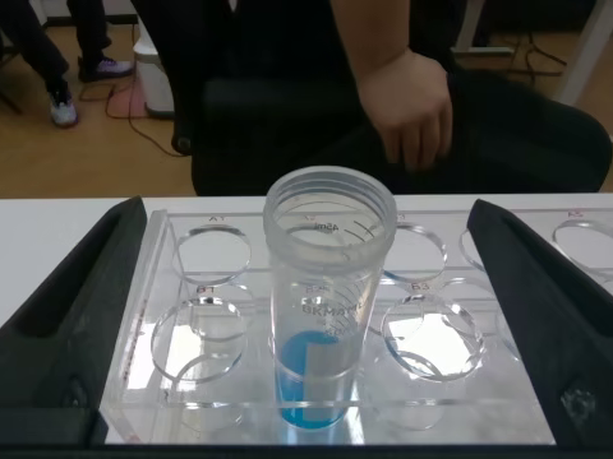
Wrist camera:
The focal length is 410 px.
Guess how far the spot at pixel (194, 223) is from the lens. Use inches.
approx. 6.5 inches
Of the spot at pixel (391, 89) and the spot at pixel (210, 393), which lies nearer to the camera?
the spot at pixel (210, 393)
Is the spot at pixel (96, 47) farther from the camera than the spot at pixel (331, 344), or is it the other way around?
the spot at pixel (96, 47)
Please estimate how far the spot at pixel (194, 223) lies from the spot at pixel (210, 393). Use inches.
approx. 2.8 inches
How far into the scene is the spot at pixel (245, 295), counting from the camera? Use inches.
approx. 7.9 inches
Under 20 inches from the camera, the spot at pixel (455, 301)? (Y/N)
Y
